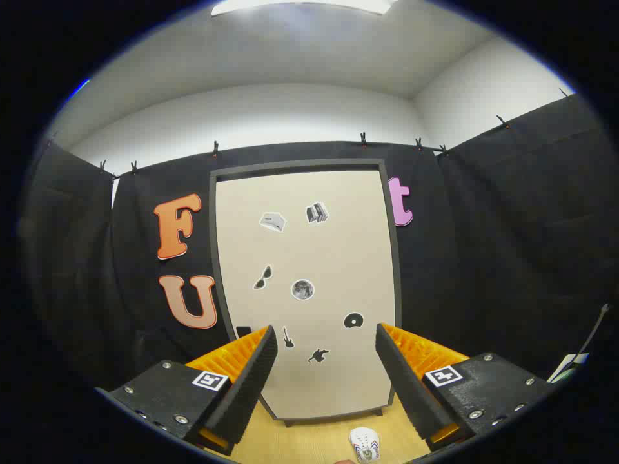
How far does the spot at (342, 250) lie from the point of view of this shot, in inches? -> About 15.7 inches.
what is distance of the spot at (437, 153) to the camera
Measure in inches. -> About 47.8 inches.
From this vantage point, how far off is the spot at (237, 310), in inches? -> About 14.3 inches.
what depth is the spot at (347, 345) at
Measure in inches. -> About 14.7 inches.
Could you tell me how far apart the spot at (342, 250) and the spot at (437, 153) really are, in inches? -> About 53.5 inches.
